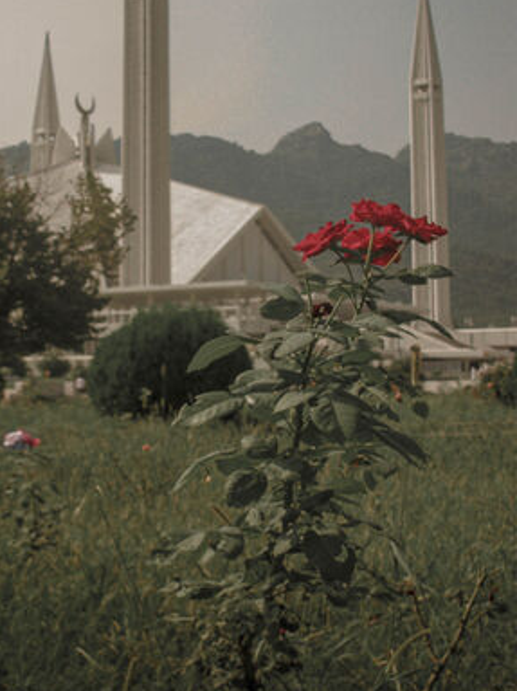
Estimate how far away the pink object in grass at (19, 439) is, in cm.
391.0
